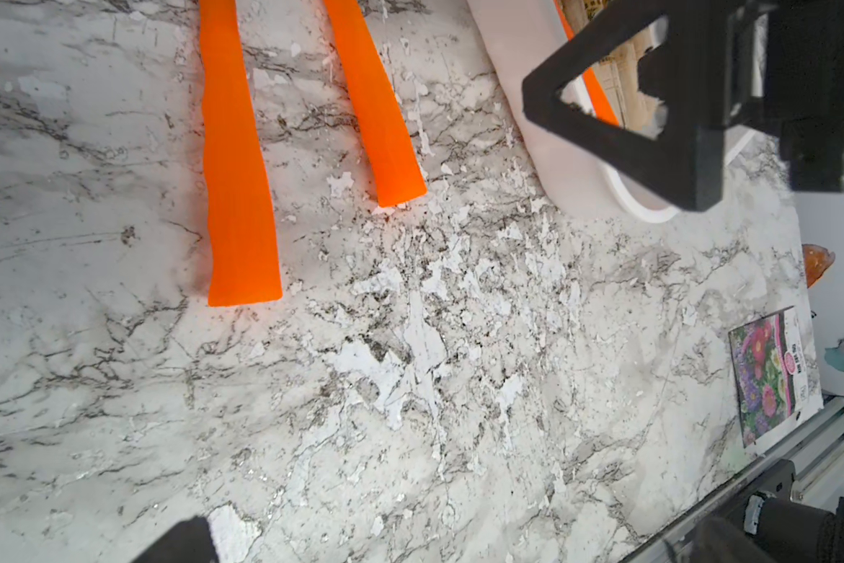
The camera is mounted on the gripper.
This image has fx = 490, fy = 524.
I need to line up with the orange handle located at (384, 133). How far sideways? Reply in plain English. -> Looks like 30 mm left.
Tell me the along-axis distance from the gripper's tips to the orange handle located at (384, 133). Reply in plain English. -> Roughly 200 mm.
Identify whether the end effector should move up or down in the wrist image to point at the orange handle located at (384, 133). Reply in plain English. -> I'd say up.
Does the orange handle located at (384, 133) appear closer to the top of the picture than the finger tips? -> Yes.
